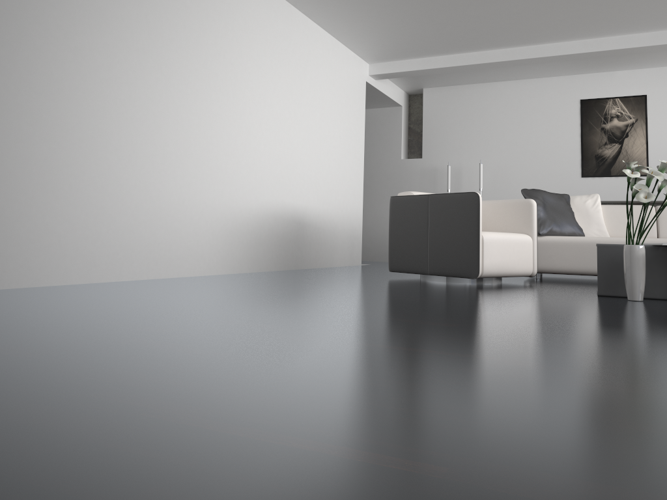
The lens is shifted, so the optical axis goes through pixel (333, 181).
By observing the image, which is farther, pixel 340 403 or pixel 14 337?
pixel 14 337

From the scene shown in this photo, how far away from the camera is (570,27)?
19.0 ft

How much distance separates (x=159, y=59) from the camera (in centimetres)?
383

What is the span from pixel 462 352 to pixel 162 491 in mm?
1035

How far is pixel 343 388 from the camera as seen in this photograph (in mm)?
1118

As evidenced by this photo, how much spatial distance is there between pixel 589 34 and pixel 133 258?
5004 millimetres

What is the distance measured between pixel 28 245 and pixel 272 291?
4.17 feet

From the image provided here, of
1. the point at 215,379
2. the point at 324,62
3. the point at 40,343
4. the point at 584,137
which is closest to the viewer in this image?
the point at 215,379

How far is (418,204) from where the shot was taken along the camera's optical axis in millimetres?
4444

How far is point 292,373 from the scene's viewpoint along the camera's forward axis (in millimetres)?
1231

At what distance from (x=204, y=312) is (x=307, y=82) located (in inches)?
151

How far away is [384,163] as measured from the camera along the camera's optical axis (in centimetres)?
839

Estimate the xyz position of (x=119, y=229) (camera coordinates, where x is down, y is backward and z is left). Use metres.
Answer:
(0.29, -3.48, 1.30)

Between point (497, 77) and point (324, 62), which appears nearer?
point (324, 62)

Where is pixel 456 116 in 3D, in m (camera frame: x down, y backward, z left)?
(-0.91, -8.00, -1.72)

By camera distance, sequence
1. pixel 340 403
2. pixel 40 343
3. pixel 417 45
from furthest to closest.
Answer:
pixel 417 45 → pixel 40 343 → pixel 340 403

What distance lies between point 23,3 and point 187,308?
1.86 meters

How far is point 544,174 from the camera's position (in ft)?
24.3

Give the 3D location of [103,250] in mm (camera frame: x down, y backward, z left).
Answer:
(410, -3366, 1351)

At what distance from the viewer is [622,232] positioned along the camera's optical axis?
529cm

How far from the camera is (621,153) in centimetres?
705

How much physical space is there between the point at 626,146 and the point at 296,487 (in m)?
7.38

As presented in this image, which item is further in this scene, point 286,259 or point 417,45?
point 417,45
